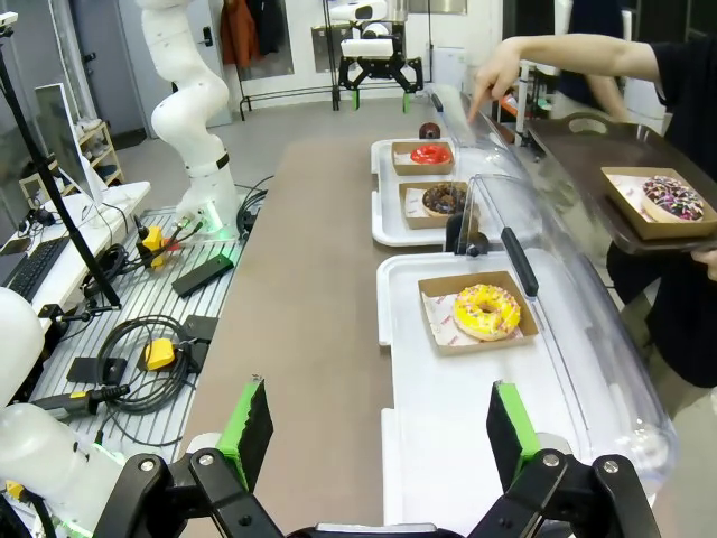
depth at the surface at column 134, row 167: 3.33 metres
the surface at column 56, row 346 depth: 0.77 metres
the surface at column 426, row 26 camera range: 3.56 metres
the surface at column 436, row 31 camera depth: 3.60 metres
